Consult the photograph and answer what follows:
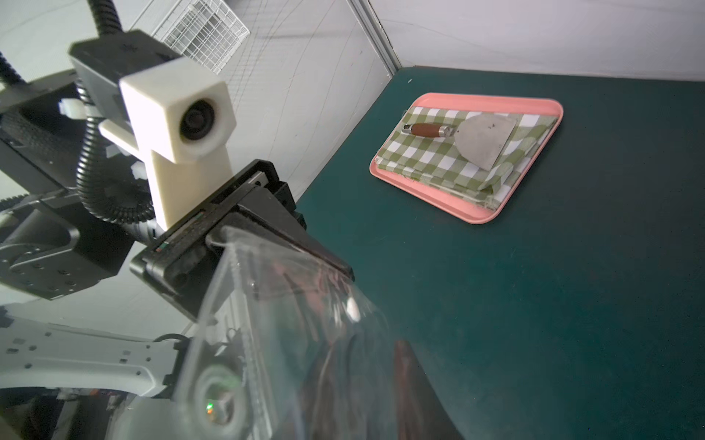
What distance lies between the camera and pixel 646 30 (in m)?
0.312

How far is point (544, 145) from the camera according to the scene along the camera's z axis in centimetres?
37.0

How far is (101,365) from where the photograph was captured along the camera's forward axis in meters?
0.319

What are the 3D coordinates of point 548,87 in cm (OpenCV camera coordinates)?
(32.4, -20.4, 42.0)

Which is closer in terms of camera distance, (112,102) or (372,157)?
(112,102)

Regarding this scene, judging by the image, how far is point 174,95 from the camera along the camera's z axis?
102 mm

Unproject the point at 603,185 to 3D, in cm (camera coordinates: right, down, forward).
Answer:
(30.7, -3.5, 30.9)

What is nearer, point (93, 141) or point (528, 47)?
point (93, 141)

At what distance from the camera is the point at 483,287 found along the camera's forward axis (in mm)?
332

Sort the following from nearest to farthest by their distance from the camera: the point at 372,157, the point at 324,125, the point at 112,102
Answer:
1. the point at 112,102
2. the point at 372,157
3. the point at 324,125

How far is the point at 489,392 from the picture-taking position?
277 mm

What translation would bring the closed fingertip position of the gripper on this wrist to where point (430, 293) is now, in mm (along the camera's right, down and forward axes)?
(107, 57, 274)

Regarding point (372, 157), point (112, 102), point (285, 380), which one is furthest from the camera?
point (372, 157)

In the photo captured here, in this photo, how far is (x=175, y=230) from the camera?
14.0cm

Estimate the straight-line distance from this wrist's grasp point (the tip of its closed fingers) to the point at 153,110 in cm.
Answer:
12.4

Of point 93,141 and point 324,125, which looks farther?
point 324,125

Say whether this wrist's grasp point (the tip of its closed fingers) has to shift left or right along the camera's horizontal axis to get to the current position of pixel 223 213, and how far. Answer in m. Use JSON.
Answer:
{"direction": "left", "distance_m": 0.083}

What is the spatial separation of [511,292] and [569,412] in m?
0.115

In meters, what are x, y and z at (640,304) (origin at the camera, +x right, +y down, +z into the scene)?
(0.279, 0.083, 0.244)

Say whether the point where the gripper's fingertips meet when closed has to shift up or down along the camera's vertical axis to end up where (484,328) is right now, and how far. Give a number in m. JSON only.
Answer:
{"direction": "down", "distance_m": 0.081}

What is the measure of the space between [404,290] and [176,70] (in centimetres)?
36.7

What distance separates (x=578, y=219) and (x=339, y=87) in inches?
23.24

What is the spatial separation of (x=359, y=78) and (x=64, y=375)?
29.75 inches

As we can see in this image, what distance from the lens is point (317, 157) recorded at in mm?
717

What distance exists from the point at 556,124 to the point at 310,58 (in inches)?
20.90

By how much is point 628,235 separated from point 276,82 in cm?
66.7

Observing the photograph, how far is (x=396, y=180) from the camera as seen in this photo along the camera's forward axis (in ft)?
1.683
